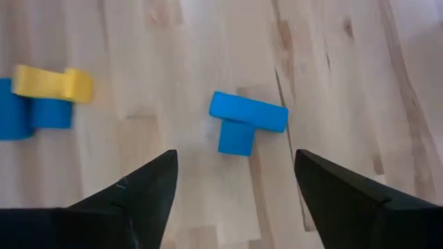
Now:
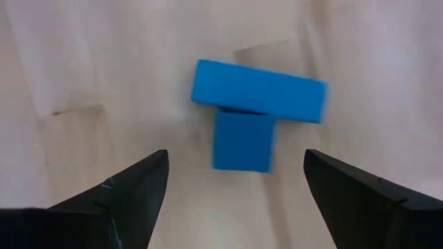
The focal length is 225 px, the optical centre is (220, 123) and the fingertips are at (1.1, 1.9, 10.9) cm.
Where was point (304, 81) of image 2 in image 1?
[275, 107]
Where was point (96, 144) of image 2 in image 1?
[150, 139]
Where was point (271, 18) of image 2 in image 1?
[259, 69]
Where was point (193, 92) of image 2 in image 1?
[210, 109]
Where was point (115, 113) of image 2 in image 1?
[164, 120]
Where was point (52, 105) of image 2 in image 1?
[127, 111]
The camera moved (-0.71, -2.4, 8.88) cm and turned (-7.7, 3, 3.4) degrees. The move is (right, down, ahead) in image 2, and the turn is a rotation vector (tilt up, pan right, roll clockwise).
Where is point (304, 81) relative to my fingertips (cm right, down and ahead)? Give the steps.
Same point in image 1: (275, 107)
Lens distortion: small
Corrected for the turn = (275, 107) rotated by (7.7, -3, -3.4) degrees = (262, 74)
Parallax in x = 262 - 304 = -42 px
Pixels from centre = 262 - 220 = 42 px
Depth = (focal length · move right - pixels from centre · move ahead) / parallax = (225 · (-0.71) - 42 · 8.88) / (-42) = (-159.75 - 372.96) / (-42) = -532.71 / (-42) = 12.7 cm
Right of the camera = (x - centre x) · depth / focal length = (304 - 220) · 12.7 / 225 = 4.7 cm
Down from the camera = (y - centre y) · depth / focal length = (81 - 123) · 12.7 / 225 = -2.4 cm
From the fingertips = (right, down, depth) - fingertips = (4.7, -2.4, 12.7) - (1.1, 1.9, 10.9) = (3.6, -4.3, 1.8) cm
Would the fingertips close on that exact spot? no
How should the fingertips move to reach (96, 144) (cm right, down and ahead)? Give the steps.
Same point in image 1: (150, 139)
Lens distortion: small
Corrected for the turn = (150, 139) rotated by (7.7, -3, -3.4) degrees = (137, 113)
Parallax in x = 137 - 96 = 41 px
Pixels from centre = 137 - 220 = -83 px
Depth = (focal length · move right - pixels from centre · move ahead) / parallax = (225 · (-0.71) - (-83) · 8.88) / 41 = (-159.75 - (-737.04)) / 41 = 577.29 / 41 = 14.1 cm
Right of the camera = (x - centre x) · depth / focal length = (96 - 220) · 14.1 / 225 = -7.8 cm
Down from the camera = (y - centre y) · depth / focal length = (144 - 123) · 14.1 / 225 = 1.3 cm
From the fingertips = (right, down, depth) - fingertips = (-7.8, 1.3, 14.1) - (1.1, 1.9, 10.9) = (-8.9, -0.6, 3.2) cm
Would the fingertips close on that exact spot? no
